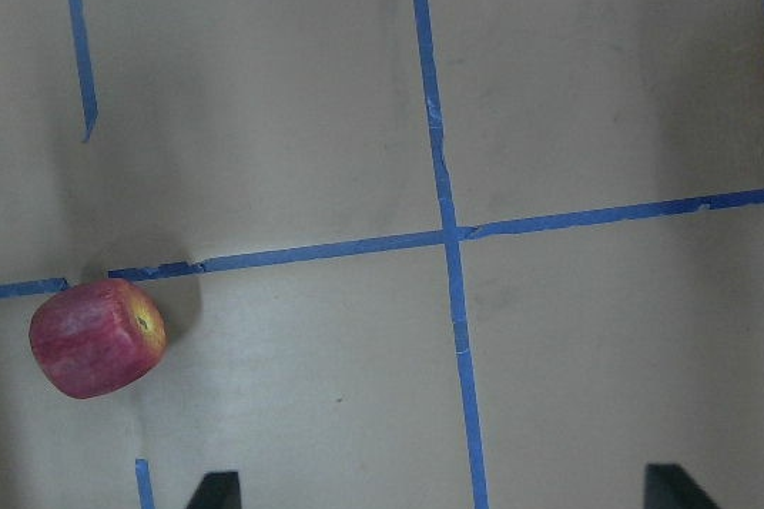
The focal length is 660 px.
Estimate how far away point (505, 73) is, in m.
0.46
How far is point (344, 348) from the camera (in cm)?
47.9
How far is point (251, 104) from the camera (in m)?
0.47
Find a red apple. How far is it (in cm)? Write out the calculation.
Pixel: (96, 335)
Edges: (73, 287), (122, 385)
Span in pixels = √((122 - 73)² + (385 - 287)²) = 110 px
Physical span ≈ 7.2 cm
Depth = focal length · physical span / span in pixels = 660 · 7.2 / 110 = 43.2 cm
